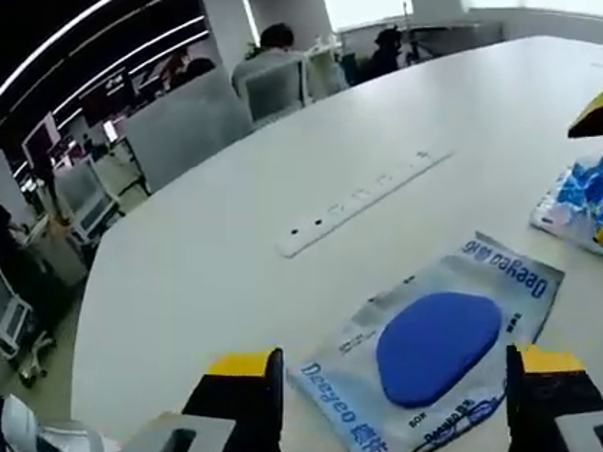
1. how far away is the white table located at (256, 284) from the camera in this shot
354 millimeters.
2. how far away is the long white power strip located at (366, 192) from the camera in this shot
414 millimeters.
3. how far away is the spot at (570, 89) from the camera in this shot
460 millimeters.
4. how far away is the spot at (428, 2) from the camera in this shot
2096 millimeters.
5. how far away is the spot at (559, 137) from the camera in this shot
341 millimeters.
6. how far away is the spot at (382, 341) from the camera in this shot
220 millimeters.
